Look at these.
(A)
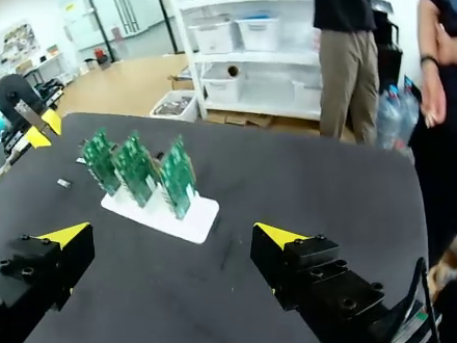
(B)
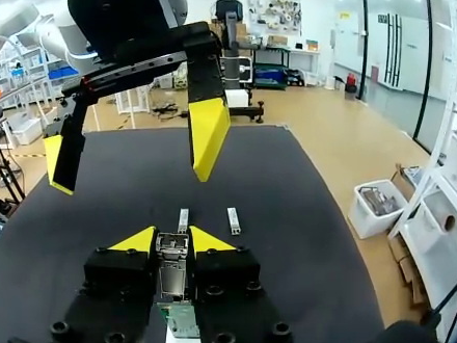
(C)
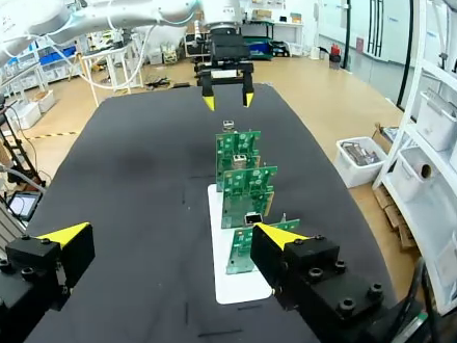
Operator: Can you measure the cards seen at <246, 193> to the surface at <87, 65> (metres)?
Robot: 2.62
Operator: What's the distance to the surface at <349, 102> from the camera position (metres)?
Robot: 2.42
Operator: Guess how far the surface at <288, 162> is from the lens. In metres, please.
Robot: 0.48
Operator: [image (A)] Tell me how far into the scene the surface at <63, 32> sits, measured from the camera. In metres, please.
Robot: 2.72
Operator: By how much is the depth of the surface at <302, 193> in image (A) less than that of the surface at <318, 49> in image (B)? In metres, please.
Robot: 3.09
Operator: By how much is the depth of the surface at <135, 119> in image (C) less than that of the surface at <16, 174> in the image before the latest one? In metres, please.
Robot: 0.81
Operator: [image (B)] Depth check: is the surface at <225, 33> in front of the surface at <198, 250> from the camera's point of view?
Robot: No.
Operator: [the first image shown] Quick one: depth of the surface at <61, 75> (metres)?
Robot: 2.89
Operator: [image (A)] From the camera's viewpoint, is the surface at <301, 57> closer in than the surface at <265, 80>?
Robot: Yes.
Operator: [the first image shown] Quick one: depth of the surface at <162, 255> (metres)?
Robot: 0.32
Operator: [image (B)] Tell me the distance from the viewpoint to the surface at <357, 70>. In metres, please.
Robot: 3.23
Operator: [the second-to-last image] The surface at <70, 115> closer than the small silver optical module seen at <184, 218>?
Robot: Yes.
